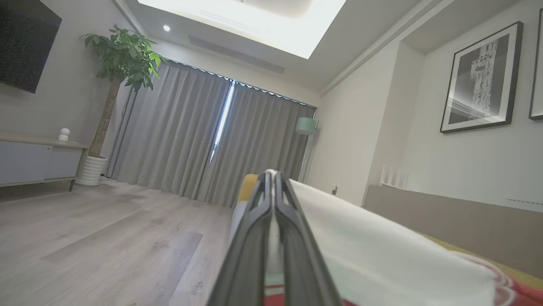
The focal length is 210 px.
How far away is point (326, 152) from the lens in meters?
2.656

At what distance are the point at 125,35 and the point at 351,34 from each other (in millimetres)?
2563

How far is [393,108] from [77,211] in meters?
2.812

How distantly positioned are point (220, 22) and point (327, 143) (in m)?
2.034

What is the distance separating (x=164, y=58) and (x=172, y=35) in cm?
37.1

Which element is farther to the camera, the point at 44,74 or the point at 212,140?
the point at 212,140

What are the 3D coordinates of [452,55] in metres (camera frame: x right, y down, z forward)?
(1.387, -0.815, 1.516)

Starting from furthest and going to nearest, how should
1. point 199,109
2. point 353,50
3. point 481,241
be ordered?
point 199,109 → point 353,50 → point 481,241

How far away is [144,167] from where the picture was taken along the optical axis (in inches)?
124.66

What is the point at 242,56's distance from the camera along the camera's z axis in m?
3.158

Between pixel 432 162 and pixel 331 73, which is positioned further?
pixel 331 73

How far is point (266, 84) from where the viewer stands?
3472mm

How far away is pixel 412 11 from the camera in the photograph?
166.6 cm

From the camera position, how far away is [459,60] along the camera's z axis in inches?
55.78

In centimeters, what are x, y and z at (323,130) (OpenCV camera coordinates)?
(76.6, -46.7, 305.2)

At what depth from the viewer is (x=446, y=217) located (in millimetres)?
993

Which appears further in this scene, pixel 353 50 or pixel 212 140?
pixel 212 140

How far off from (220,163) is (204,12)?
6.695 ft

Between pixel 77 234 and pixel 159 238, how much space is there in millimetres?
522

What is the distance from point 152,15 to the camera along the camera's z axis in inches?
105.39

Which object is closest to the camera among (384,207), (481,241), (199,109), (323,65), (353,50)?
(481,241)

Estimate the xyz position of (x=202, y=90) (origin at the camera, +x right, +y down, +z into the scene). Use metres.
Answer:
(-1.097, -1.156, 3.334)

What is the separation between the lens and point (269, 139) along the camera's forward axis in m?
3.484
